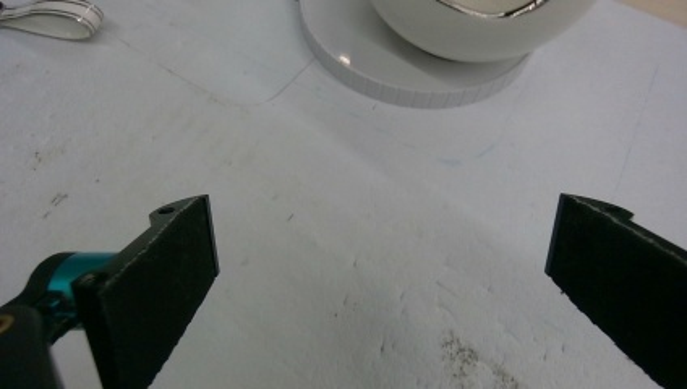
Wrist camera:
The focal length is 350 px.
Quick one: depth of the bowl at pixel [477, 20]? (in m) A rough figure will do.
The bowl at pixel [477, 20] has a depth from the camera of 0.16 m.
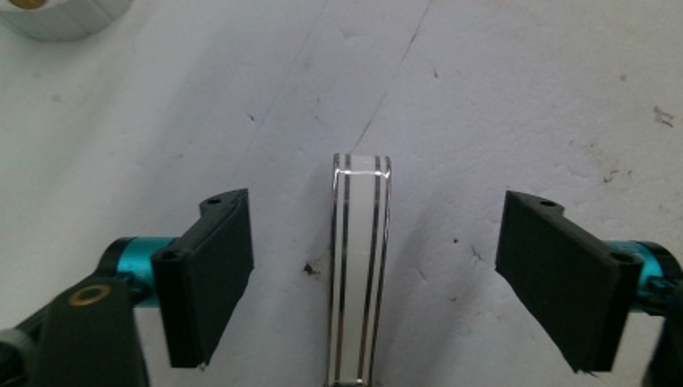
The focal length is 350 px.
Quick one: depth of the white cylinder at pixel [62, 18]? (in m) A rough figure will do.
The white cylinder at pixel [62, 18] has a depth from the camera of 0.12 m.
